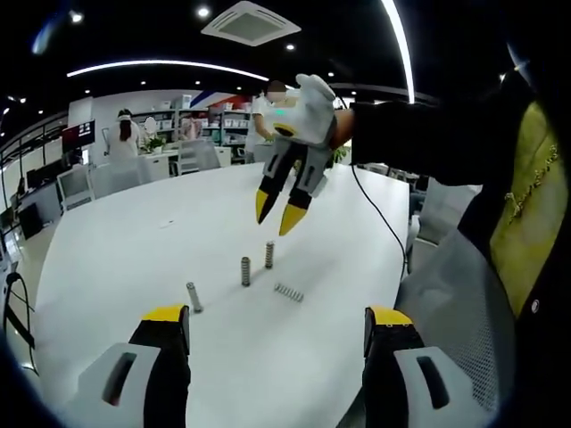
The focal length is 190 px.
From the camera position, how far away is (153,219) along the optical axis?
0.501 metres

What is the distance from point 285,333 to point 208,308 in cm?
12.5

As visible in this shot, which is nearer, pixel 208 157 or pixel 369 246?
pixel 369 246

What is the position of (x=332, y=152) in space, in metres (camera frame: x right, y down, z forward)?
(0.063, -0.087, 0.217)

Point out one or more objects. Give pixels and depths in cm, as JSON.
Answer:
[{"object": "bare pin", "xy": [193, 296], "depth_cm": 23.1}, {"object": "sprung pins", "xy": [245, 270], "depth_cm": 30.3}, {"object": "loose spring", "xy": [288, 291], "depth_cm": 31.3}]

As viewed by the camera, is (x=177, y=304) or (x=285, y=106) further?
(x=177, y=304)

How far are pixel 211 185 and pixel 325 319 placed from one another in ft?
2.659

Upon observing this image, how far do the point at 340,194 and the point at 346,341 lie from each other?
745 mm

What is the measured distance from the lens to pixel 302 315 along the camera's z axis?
0.268m

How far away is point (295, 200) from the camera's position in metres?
0.240

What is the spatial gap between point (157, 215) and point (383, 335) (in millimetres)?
659

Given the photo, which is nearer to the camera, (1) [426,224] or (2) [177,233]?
(2) [177,233]

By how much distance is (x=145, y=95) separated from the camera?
3101mm

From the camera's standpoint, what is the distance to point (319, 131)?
187 mm

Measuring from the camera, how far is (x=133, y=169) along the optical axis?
36.47 inches

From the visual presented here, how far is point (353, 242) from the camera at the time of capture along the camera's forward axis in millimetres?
481

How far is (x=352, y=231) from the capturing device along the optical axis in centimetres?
53.7

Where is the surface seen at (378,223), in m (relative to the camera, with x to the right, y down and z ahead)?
(0.344, 0.004, 0.606)
